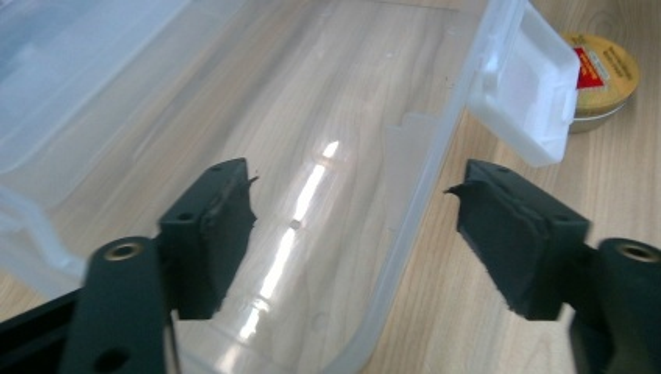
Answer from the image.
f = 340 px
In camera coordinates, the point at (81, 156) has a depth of 27.1 centimeters.
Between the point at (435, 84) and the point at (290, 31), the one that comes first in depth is the point at (435, 84).
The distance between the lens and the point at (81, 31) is 37.0 centimeters.
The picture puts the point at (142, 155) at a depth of 26.0 centimeters.
